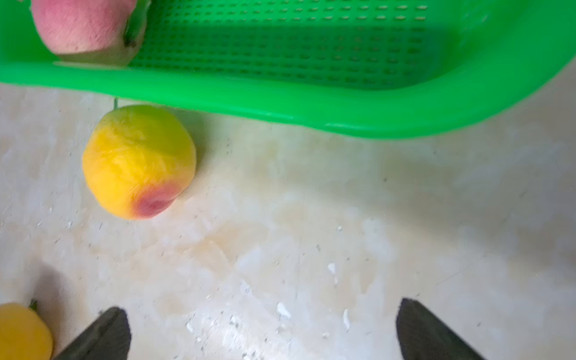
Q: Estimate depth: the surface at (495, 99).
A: Its depth is about 0.100 metres.
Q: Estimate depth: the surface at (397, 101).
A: Its depth is about 0.110 metres.
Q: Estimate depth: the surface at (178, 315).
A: Its depth is about 0.239 metres.
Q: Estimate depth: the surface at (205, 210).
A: Its depth is about 0.239 metres.
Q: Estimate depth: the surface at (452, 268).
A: Its depth is about 0.180 metres.
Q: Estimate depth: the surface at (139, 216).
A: Its depth is about 0.207 metres.
